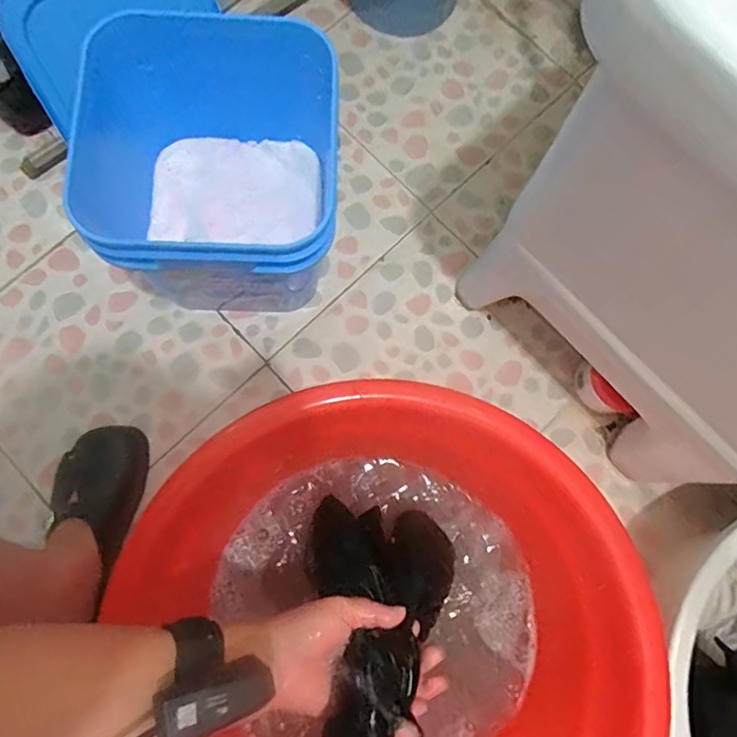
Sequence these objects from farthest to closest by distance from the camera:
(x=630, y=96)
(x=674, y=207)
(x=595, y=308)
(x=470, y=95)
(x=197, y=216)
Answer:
1. (x=470, y=95)
2. (x=197, y=216)
3. (x=595, y=308)
4. (x=674, y=207)
5. (x=630, y=96)

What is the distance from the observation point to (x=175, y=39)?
54.0 centimetres

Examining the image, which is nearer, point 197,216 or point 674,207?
point 674,207

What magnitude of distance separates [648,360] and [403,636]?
37.6 cm

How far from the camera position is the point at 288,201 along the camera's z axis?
663 millimetres

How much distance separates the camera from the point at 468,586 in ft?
1.90

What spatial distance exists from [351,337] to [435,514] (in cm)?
24.0

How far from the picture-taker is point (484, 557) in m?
0.58

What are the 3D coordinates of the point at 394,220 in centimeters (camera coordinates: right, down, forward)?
(3.5, -20.5, 72.9)

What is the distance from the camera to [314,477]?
0.60 m

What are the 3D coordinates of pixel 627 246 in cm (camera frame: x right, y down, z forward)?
(23.1, -11.0, 48.4)

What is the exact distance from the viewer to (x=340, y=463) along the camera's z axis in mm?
608

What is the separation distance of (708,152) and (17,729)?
526 mm

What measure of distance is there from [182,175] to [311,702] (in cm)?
58.5

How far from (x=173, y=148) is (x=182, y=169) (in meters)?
0.03

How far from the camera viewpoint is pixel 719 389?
0.55 meters

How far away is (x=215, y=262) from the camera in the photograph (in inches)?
18.54

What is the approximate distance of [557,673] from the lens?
1.814 ft

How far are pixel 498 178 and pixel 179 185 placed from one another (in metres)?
0.43

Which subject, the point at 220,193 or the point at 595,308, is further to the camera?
the point at 220,193

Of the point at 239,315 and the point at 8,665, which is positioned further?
the point at 239,315

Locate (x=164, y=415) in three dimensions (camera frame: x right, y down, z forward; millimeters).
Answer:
(-255, 58, 645)

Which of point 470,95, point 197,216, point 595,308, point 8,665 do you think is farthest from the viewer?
point 470,95
